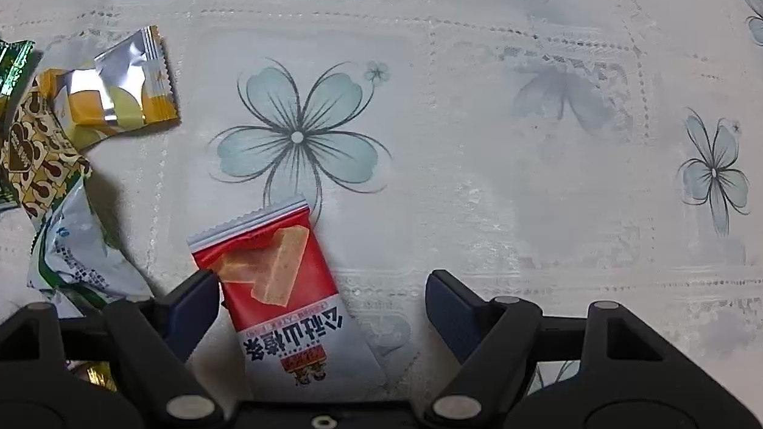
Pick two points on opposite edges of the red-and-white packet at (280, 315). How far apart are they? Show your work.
Actual size ≈ 4.0 cm
Endpoints: (237, 334), (337, 291)
Apparent size = √((337 - 237)² + (334 - 291)²) = 109 px
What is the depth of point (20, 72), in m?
0.211
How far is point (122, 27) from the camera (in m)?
0.224
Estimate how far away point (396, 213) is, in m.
0.200
